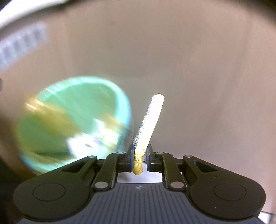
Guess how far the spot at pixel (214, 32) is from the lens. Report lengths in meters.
0.156 meters
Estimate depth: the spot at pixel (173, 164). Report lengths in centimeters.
7.9 centimeters
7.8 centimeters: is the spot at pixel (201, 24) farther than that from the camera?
yes
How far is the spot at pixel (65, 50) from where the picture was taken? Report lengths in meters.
0.356 meters
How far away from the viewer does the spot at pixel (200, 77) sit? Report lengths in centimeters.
21.3 centimeters
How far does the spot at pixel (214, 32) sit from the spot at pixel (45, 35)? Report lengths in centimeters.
45.5 centimeters
